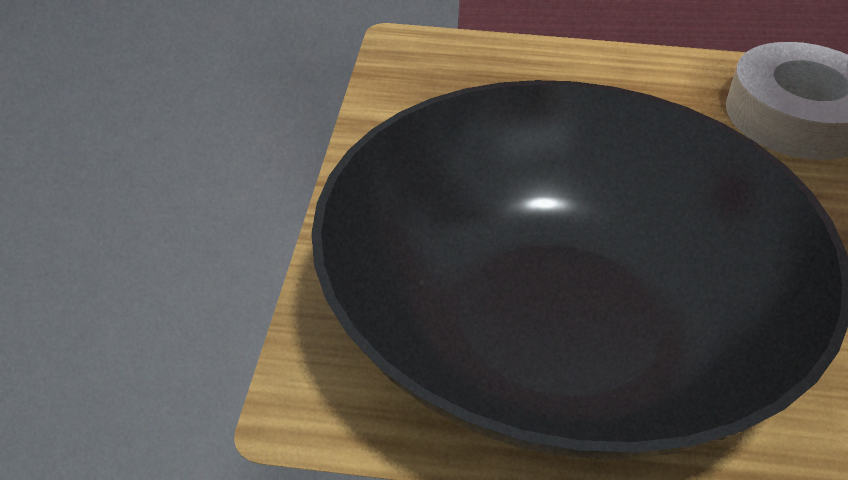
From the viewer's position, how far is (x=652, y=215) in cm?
33.5

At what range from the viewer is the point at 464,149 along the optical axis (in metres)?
0.339

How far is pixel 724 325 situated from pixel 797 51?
17.4 cm

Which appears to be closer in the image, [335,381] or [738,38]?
[335,381]

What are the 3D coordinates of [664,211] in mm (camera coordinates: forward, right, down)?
(333, 89, -11)

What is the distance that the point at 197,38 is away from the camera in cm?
205.9

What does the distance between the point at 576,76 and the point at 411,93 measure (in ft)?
0.261

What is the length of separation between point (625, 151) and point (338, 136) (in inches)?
4.83

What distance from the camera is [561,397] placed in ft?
0.933

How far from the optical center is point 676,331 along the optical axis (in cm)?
30.5

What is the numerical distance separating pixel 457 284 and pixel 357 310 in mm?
55

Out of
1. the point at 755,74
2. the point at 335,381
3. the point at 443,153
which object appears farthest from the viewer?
the point at 755,74

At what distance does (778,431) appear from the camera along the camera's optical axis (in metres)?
0.282

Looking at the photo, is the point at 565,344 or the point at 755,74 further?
the point at 755,74

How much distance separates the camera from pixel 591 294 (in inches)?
12.49

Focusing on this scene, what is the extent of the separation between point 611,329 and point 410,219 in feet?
0.263

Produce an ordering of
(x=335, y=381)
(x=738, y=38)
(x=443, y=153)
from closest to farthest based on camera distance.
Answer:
(x=335, y=381), (x=443, y=153), (x=738, y=38)

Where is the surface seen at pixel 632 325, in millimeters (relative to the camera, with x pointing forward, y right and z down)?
(307, 71, 29)

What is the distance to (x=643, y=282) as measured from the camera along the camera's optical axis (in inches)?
12.68

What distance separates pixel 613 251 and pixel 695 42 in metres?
0.422

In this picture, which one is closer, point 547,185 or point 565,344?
point 565,344

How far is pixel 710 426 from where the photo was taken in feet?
0.820

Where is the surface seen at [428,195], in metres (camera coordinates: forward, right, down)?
(0.331, 0.002, -0.016)
